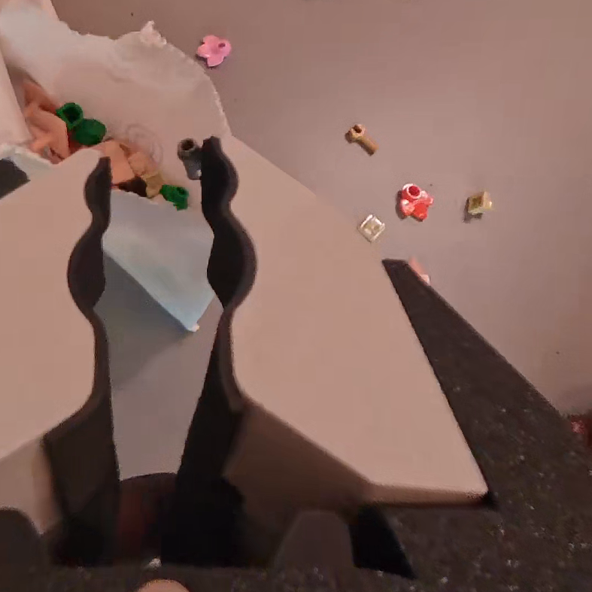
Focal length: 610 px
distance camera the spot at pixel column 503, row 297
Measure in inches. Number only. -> 10.6
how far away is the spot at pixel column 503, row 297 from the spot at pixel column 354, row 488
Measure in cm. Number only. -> 21.3
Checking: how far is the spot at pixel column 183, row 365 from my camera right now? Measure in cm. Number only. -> 21.6
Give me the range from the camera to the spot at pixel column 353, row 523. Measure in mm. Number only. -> 70
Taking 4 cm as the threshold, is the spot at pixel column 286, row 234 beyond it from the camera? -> yes
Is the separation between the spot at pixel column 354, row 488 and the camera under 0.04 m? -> no
